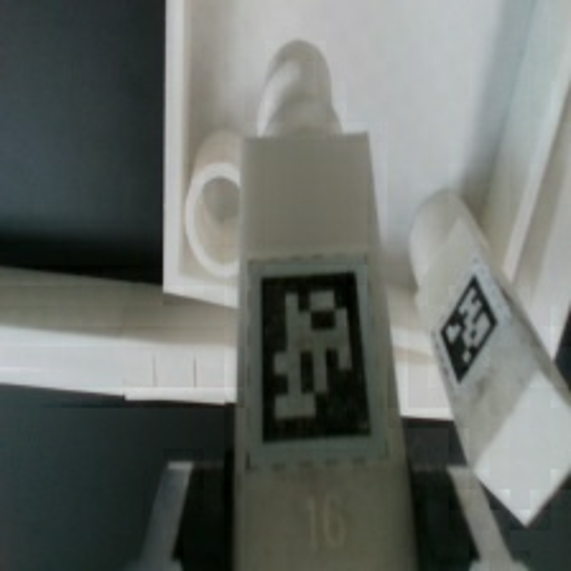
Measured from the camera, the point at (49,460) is 25.8 centimeters away.
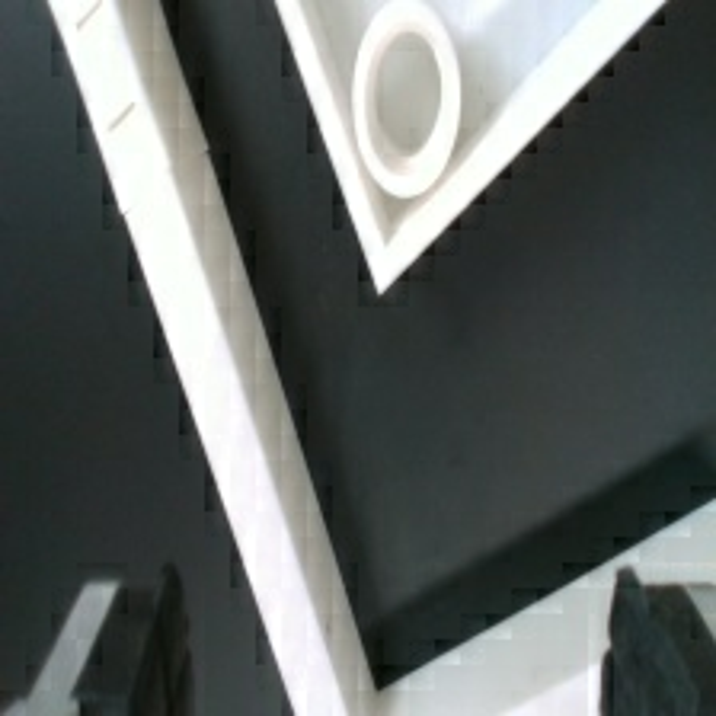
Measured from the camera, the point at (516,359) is 18.9 centimeters away.
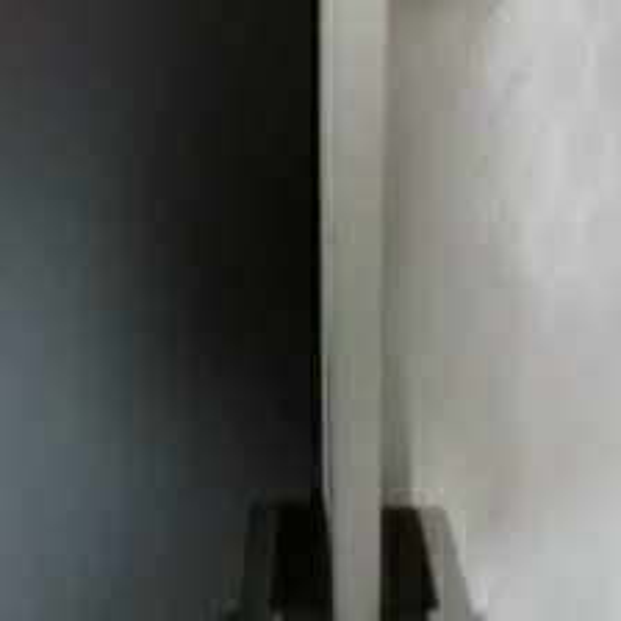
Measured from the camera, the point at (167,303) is 9.7 centimeters away.
